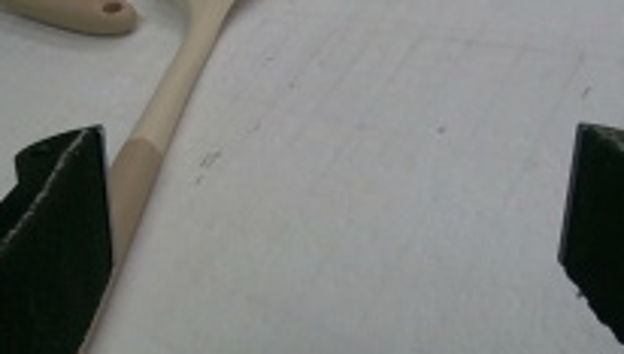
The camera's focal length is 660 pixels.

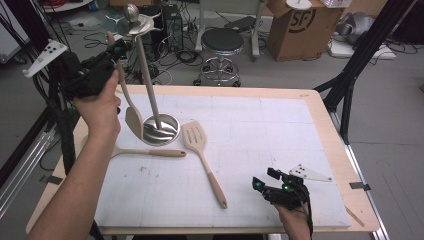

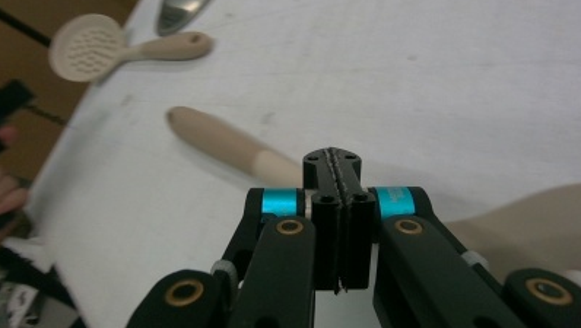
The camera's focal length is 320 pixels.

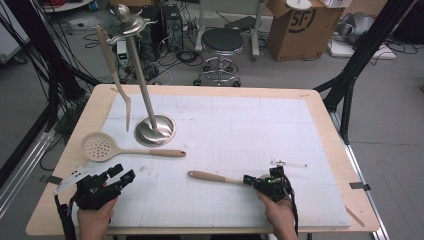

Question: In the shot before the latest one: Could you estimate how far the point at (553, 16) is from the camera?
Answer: The point at (553, 16) sits 0.109 m from the camera.

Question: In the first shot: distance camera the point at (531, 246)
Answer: From where the picture was taken, the point at (531, 246) is about 0.177 m away.

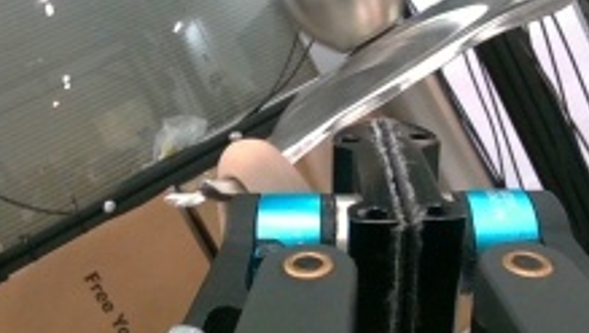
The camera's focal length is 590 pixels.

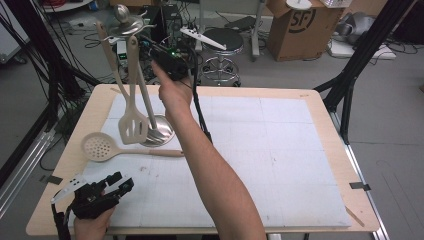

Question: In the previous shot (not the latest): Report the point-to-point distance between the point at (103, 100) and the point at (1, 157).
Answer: Straight-line distance, the point at (103, 100) to the point at (1, 157): 0.451 m.

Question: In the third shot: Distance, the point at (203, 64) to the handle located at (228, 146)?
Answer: The distance of the point at (203, 64) from the handle located at (228, 146) is about 0.121 m.

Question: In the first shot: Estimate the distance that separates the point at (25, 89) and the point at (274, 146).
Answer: Between the point at (25, 89) and the point at (274, 146), the distance is 0.163 m.

